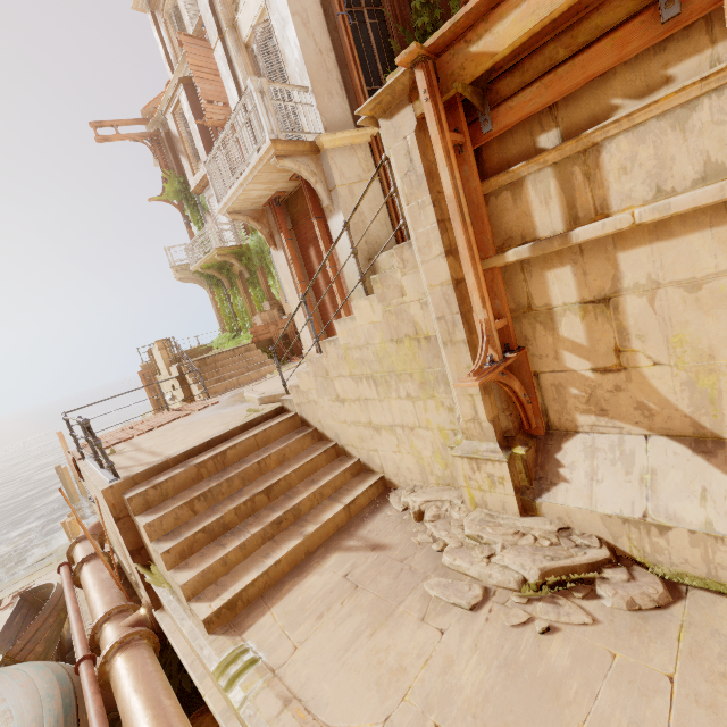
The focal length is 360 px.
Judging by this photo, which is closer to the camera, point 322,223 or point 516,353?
point 516,353

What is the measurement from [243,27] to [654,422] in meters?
11.3

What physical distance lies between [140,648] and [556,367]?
249 inches

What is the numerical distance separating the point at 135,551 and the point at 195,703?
2205 millimetres

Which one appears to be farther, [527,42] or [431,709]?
[527,42]

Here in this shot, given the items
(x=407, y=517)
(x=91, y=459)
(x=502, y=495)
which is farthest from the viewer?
(x=91, y=459)

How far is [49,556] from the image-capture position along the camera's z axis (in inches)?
730

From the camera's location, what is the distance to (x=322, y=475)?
573 centimetres

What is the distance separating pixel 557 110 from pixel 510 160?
46cm

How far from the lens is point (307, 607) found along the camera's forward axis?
378 centimetres

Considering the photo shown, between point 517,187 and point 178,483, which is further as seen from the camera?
point 178,483

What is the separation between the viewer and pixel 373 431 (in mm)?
5477

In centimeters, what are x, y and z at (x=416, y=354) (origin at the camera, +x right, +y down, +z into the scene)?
(64, -10, 443)

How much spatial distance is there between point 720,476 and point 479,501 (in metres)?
1.99

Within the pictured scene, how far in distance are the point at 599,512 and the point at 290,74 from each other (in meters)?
9.34

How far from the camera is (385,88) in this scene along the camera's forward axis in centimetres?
318

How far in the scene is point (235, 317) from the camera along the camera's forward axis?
68.7 ft

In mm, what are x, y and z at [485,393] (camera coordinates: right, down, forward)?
(1232, 304, 3666)

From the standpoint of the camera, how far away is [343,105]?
291 inches

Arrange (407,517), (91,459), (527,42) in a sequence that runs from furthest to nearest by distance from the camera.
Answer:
(91,459) > (407,517) > (527,42)

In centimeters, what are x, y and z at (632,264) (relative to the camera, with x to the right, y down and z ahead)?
(208, -77, 281)

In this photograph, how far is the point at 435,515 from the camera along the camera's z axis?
444cm

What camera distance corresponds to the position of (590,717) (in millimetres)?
2246
